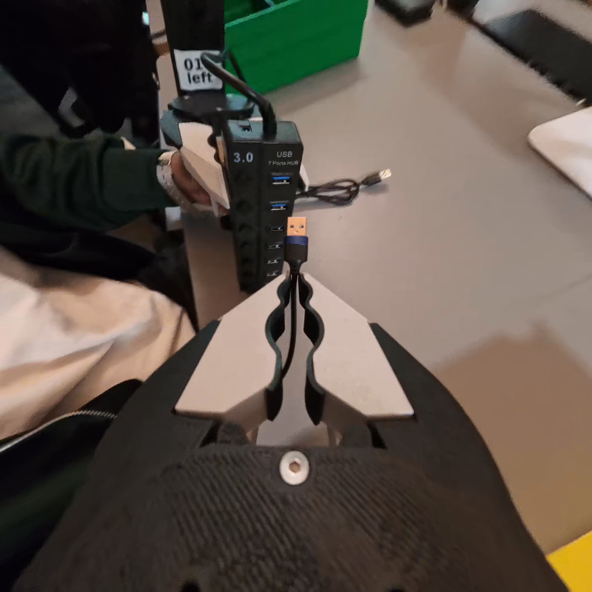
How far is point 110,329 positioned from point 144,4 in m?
1.019

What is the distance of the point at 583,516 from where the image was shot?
0.617ft

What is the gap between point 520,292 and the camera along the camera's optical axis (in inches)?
10.16

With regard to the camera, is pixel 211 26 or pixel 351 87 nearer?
pixel 211 26

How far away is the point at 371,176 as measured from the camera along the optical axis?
0.332 m

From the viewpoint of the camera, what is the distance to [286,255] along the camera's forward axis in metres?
0.152

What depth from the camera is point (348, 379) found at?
73 millimetres

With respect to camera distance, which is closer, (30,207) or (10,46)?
(30,207)

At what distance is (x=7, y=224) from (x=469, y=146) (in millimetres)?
556

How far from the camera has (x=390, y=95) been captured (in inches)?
15.92

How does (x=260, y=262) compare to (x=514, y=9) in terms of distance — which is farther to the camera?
(x=514, y=9)

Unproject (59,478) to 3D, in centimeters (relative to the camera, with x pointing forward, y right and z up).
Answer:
(18.9, -17.9, -13.8)

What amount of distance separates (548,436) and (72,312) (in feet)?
1.554

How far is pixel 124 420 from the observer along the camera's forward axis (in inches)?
2.44

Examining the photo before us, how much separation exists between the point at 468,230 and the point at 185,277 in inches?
16.05

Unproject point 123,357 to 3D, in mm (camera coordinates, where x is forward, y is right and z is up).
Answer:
(291, -202, -72)

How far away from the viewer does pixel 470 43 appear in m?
0.431
